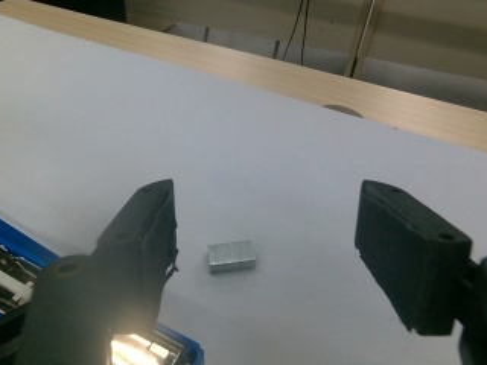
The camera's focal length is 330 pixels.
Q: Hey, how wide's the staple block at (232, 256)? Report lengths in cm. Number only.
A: 1.5
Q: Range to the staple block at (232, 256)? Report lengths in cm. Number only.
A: 17.1
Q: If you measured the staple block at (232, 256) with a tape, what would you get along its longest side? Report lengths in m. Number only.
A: 0.024
